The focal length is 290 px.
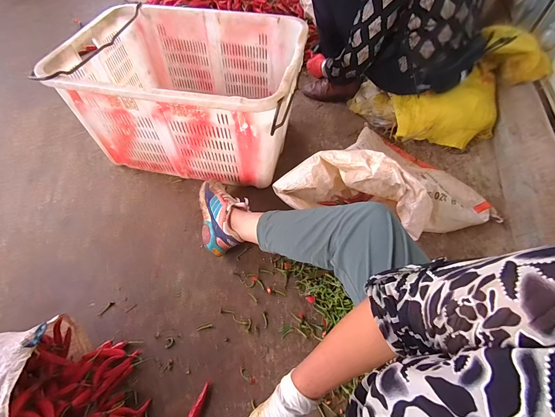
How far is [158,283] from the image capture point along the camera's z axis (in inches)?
30.84

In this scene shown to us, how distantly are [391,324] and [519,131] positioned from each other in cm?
103.2

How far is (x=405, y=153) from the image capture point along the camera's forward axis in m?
1.064

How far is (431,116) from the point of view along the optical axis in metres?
1.023

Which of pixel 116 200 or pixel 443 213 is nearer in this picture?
pixel 443 213

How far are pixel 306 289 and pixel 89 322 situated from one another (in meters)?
0.556

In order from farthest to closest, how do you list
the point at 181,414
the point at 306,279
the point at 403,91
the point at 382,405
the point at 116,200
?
the point at 403,91
the point at 116,200
the point at 306,279
the point at 181,414
the point at 382,405

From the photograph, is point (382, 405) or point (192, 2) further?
point (192, 2)

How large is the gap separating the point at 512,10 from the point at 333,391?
1885 mm

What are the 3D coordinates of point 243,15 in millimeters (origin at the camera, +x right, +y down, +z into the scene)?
(-110, -607, 933)

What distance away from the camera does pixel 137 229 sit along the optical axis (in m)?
0.879

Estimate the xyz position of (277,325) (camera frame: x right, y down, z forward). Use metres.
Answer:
(-0.002, 0.294, 0.722)

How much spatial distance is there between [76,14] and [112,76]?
1.167 meters

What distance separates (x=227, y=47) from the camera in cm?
103.6

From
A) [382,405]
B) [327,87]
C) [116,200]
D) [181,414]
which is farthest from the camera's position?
[327,87]

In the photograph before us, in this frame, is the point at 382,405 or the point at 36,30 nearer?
the point at 382,405

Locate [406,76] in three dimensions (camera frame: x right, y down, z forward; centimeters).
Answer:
(42.3, -43.3, 98.0)

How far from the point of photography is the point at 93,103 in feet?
2.562

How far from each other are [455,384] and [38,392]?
758 mm

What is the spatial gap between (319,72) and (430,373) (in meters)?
1.209

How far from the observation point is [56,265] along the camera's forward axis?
31.95 inches

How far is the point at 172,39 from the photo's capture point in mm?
1042

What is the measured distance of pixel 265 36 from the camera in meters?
0.971
